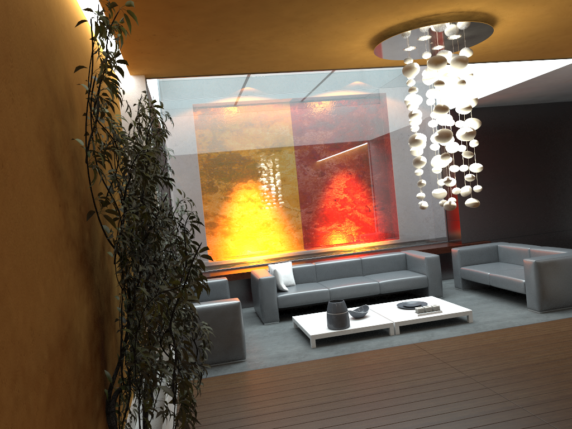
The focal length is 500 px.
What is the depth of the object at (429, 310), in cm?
601.3
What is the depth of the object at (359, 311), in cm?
615.9
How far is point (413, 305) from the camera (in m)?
6.44
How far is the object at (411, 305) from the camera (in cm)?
645.6
